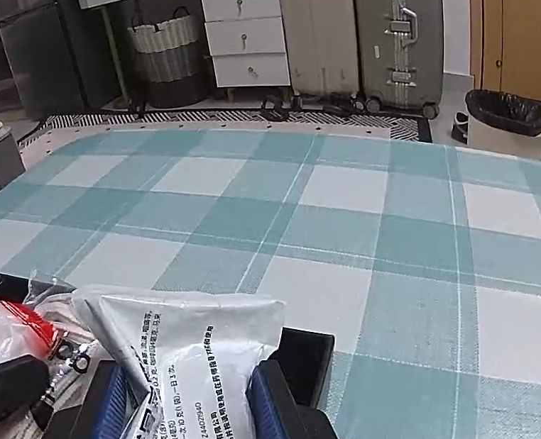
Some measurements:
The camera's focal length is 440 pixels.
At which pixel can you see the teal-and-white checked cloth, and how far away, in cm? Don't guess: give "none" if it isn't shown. (x=416, y=238), 32.4 cm
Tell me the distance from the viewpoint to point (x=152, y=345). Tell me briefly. Roughly 11.9 cm.
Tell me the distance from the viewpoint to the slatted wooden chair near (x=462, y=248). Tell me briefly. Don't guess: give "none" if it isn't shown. none
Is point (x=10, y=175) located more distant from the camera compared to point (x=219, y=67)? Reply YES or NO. NO
